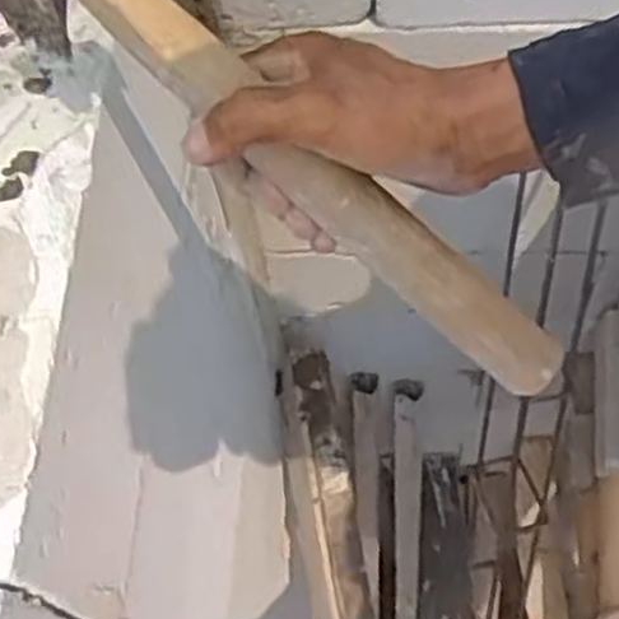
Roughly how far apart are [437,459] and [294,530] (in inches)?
23.48

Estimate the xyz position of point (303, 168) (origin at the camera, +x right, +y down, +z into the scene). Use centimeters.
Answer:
(-0.2, -6.2, 42.2)

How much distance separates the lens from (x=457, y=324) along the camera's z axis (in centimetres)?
43.7

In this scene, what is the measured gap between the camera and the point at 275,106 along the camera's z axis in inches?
15.00

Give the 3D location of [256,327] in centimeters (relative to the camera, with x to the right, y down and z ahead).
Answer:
(-6.8, 2.1, 129.3)

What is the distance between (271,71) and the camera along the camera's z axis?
0.419 meters

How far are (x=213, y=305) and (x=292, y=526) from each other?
16.24 inches

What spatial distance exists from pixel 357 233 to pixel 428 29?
41.6cm

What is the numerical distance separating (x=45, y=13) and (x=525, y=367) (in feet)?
0.883

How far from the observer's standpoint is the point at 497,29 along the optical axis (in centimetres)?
77.9

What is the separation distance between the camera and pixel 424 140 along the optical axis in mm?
393

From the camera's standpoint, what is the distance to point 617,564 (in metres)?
1.348

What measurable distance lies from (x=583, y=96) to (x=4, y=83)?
330 mm

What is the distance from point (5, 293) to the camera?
498 millimetres

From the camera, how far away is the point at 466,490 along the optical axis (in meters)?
2.096

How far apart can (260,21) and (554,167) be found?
0.441 metres

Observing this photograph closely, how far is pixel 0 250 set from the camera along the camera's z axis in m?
0.509

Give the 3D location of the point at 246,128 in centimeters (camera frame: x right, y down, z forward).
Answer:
(-2.5, -7.3, 38.5)
